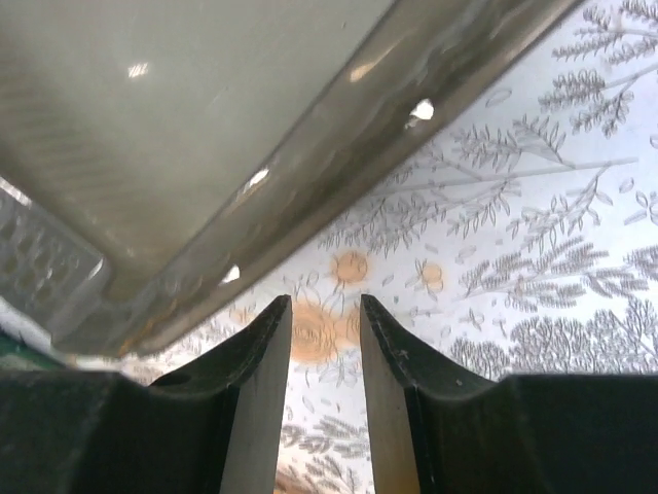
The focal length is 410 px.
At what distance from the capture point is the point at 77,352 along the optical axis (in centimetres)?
19.5

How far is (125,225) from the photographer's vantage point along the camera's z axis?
10.26 inches

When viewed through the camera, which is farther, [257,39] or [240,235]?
[257,39]

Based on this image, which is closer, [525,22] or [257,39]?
[525,22]

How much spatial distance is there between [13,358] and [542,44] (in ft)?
1.335

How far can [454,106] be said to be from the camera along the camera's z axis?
0.413 ft

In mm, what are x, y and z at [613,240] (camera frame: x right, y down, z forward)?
(134, -5, 189)

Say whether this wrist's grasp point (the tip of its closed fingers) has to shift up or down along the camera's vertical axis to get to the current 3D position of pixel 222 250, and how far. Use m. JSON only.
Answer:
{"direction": "up", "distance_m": 0.019}

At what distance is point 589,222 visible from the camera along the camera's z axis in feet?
0.620

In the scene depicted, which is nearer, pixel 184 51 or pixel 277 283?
pixel 184 51

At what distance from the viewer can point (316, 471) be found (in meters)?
0.301

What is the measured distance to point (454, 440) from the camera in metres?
0.048

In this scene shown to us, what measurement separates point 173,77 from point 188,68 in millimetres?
11

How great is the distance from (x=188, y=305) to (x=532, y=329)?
6.91 inches

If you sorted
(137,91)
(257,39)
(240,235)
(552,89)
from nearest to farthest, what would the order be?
(240,235) → (552,89) → (257,39) → (137,91)

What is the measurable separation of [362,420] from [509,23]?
0.791 ft

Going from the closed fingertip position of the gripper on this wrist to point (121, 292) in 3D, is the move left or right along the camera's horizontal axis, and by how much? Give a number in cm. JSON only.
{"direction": "left", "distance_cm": 8.5}

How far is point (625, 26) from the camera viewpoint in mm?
159

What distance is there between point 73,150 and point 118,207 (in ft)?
0.141

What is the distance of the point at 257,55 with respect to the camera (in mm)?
197

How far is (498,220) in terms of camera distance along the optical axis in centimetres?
20.0

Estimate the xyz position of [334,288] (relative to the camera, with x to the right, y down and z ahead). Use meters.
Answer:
(0.003, 0.022, 0.238)

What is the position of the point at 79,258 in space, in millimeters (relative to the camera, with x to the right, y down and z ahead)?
(-112, 3, 180)

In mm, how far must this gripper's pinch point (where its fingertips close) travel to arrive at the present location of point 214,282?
45

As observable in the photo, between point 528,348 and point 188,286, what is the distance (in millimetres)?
180

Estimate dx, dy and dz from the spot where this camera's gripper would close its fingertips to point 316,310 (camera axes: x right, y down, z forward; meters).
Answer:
(-0.007, 0.017, 0.098)

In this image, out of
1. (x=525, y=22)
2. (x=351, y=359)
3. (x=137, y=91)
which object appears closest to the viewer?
(x=525, y=22)
